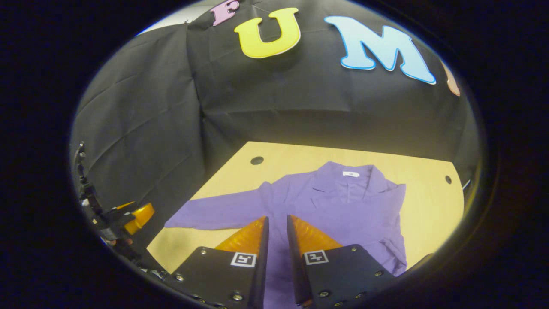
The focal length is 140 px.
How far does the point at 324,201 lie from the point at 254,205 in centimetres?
17.7

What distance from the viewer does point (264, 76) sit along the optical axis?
1.460ft

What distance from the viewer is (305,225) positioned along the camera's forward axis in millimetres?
117

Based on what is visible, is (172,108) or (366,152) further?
(172,108)

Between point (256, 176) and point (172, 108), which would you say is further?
point (172, 108)

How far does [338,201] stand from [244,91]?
1.898ft

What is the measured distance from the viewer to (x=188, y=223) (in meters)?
0.30

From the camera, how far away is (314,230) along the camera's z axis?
10.7 centimetres

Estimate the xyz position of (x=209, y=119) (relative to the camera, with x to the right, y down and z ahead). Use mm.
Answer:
(-392, -256, 717)

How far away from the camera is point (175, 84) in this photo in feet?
1.75

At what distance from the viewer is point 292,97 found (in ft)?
1.51

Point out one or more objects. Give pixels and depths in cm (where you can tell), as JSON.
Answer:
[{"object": "small white label", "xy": [351, 174], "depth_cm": 37.1}, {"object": "black cloth wall", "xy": [141, 120]}, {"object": "garment", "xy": [343, 206], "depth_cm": 28.1}]

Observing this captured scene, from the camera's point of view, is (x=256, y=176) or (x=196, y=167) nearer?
(x=256, y=176)

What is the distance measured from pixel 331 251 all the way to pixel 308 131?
1.661ft

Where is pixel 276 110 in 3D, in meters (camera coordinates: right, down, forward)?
(0.005, -0.218, 0.524)

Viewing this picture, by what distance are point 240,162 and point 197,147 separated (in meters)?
0.52

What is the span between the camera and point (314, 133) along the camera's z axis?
1.709ft

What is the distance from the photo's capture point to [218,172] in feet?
1.63
